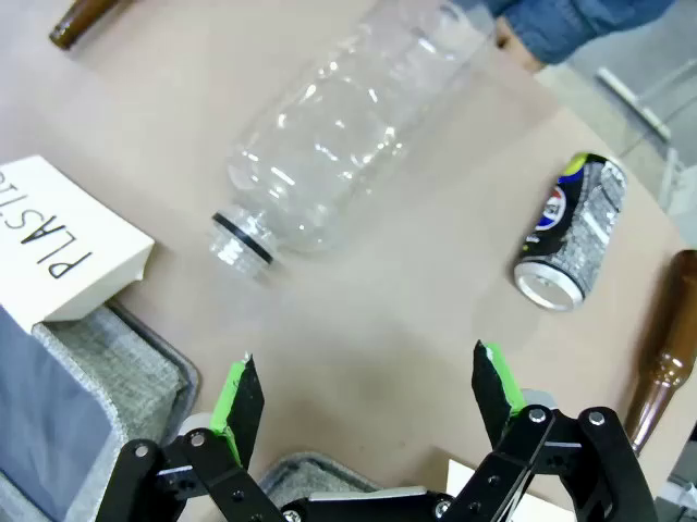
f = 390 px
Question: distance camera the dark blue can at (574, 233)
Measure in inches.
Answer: 9.1

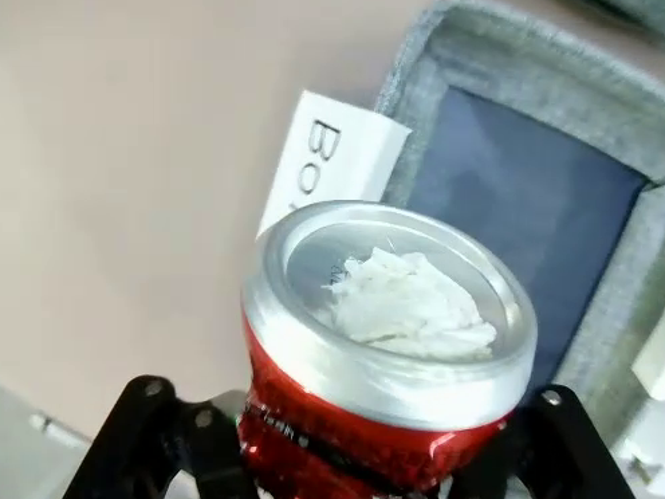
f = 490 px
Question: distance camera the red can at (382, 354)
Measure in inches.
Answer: 3.3

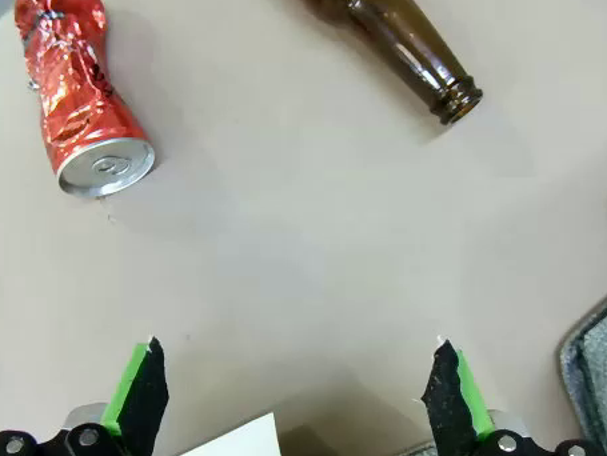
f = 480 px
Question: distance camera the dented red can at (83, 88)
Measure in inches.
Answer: 8.6

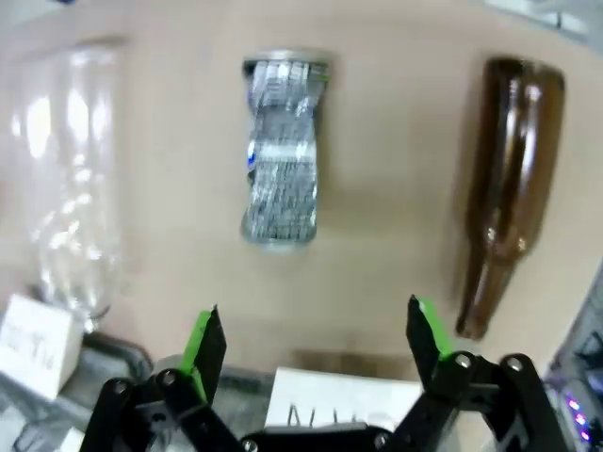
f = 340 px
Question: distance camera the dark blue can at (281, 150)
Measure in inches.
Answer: 7.4

